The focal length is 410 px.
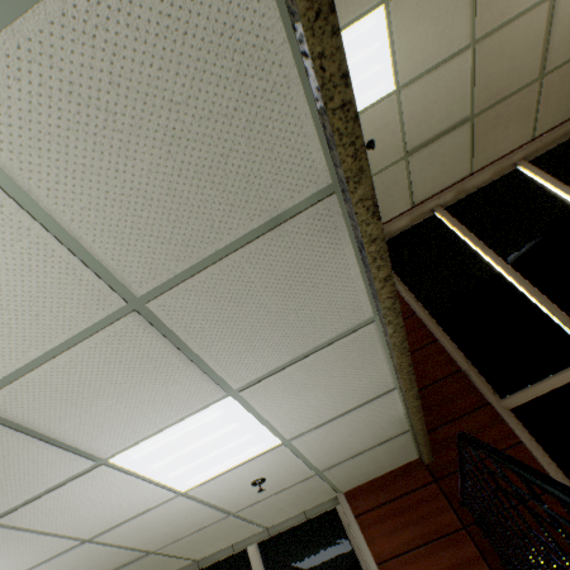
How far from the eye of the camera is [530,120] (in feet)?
22.3

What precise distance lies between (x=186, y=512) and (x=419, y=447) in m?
2.41

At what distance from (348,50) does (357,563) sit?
19.0ft

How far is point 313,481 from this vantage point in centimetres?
405

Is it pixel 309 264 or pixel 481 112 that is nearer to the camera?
pixel 309 264

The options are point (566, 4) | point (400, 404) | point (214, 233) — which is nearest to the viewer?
point (214, 233)

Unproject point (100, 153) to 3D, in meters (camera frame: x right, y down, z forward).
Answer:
(-0.60, -0.42, 1.30)

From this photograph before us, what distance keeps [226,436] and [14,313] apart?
1740mm

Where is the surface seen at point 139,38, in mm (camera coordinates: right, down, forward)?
(-407, -671, 1160)

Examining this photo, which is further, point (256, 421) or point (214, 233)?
point (256, 421)

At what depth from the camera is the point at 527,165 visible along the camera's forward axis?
6950 millimetres

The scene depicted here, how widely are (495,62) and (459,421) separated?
4588 mm

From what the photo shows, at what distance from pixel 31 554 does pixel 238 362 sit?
8.94ft

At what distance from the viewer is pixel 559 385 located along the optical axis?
16.0 feet

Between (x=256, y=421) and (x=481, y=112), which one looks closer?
(x=256, y=421)

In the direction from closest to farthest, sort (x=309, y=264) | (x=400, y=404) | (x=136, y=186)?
(x=136, y=186), (x=309, y=264), (x=400, y=404)

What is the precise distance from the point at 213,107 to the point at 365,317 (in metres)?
1.49

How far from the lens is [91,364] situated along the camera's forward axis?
73.4 inches

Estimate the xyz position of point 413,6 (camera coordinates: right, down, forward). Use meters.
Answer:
(1.37, -3.02, 5.04)

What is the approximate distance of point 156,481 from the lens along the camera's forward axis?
2925 mm

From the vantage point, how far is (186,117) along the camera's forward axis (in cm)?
134

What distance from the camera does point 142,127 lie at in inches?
51.2

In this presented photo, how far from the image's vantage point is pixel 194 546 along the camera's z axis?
424 cm
